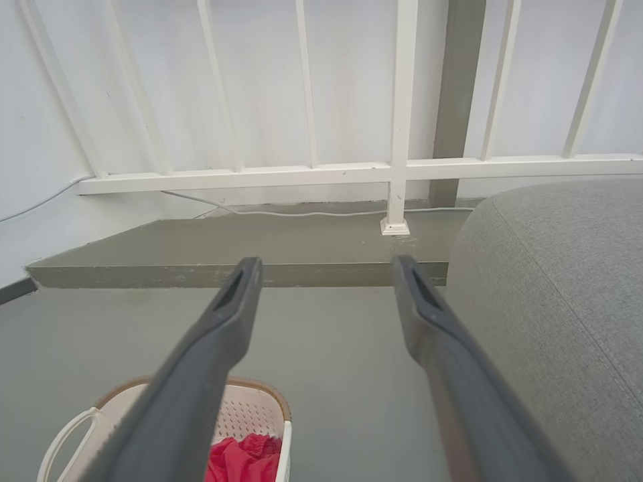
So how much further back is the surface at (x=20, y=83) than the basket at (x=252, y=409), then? The difference in camera distance, the surface at (x=20, y=83) minus the basket at (x=252, y=409), is 23.5 centimeters.
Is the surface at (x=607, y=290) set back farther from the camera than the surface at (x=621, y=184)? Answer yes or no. No.
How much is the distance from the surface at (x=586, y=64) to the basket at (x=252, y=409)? Between the surface at (x=586, y=64) and the basket at (x=252, y=409), the distance is 95.1 centimeters.
